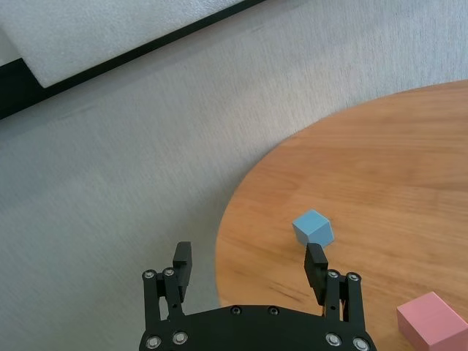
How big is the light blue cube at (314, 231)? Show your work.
Real span ~ 3.9 cm
Opposite edges: (305, 213), (321, 246)
Span in pixels = sqrt((321 - 305)**2 + (246 - 213)**2) = 37 px
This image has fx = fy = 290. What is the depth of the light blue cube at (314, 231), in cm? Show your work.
Depth = focal length * real span / span in pixels = 290 * 3.9 / 37 = 30.6 cm
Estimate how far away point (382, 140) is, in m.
0.441
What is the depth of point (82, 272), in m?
0.525
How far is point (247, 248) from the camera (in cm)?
35.9
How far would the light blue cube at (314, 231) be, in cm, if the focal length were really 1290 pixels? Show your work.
Depth = focal length * real span / span in pixels = 1290 * 3.9 / 37 = 136.0 cm
